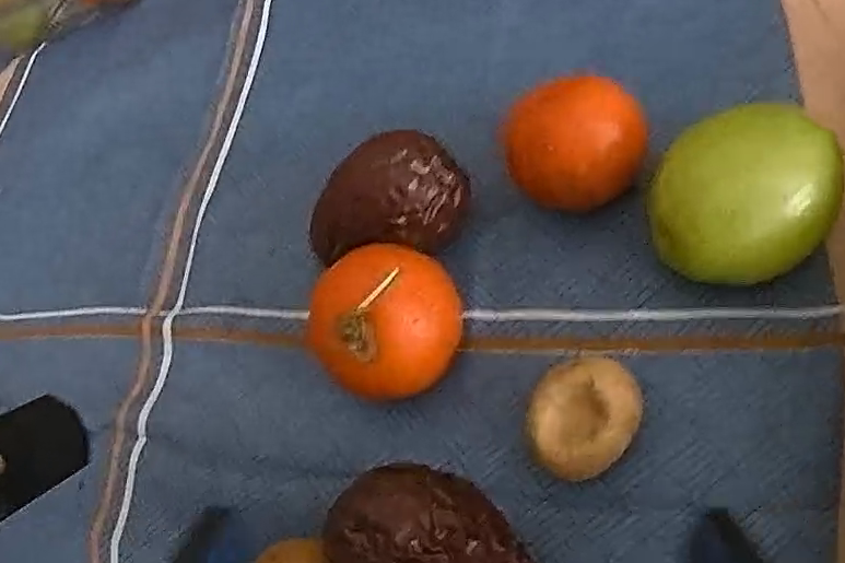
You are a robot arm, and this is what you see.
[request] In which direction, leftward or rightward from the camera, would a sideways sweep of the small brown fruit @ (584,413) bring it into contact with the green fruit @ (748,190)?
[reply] rightward
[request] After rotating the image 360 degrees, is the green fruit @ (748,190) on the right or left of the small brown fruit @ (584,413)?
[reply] right
